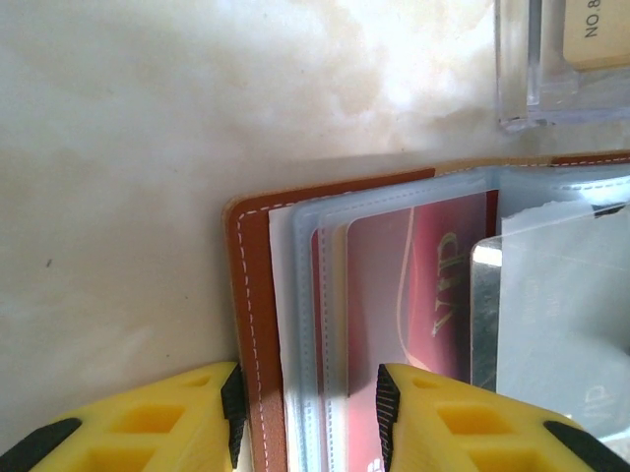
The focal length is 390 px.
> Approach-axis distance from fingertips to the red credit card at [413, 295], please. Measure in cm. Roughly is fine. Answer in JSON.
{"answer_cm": 1}
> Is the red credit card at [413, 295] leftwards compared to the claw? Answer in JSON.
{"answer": false}
